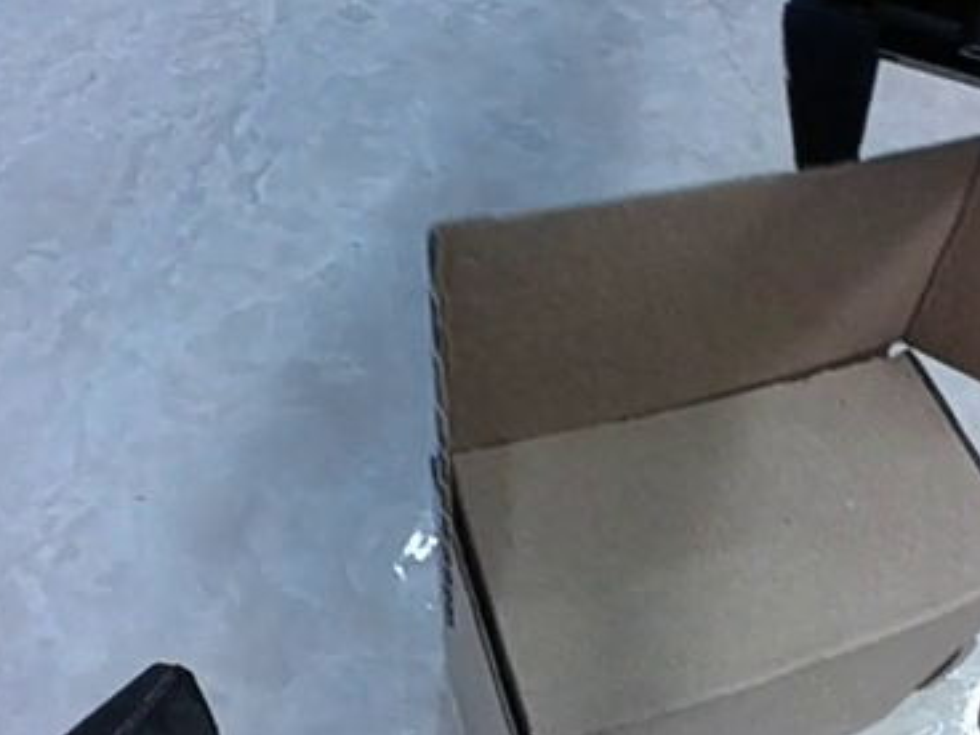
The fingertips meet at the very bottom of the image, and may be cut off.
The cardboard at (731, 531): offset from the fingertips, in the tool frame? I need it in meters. right 0.026 m, then down 0.033 m, then forward 0.065 m
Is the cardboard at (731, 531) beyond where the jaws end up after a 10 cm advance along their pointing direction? no
